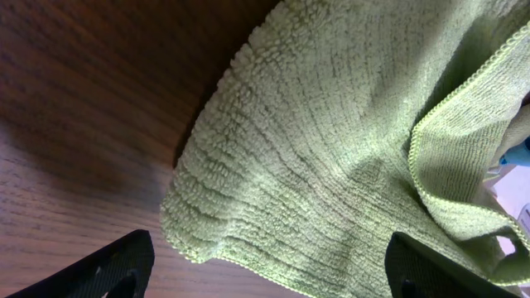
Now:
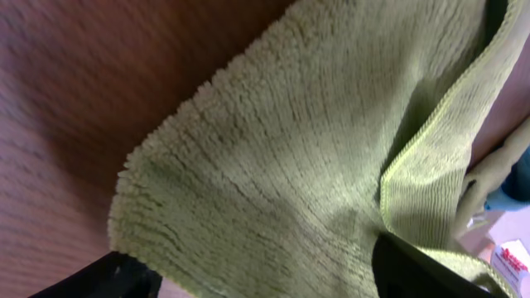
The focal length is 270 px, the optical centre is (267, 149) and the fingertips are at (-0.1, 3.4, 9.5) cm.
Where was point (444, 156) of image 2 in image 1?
[490, 107]
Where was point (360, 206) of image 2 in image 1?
[387, 155]
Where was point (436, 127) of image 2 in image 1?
[487, 77]
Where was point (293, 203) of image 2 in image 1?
[324, 158]
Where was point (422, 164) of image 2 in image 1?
[462, 115]
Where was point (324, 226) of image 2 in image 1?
[346, 175]
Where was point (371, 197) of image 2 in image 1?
[400, 146]
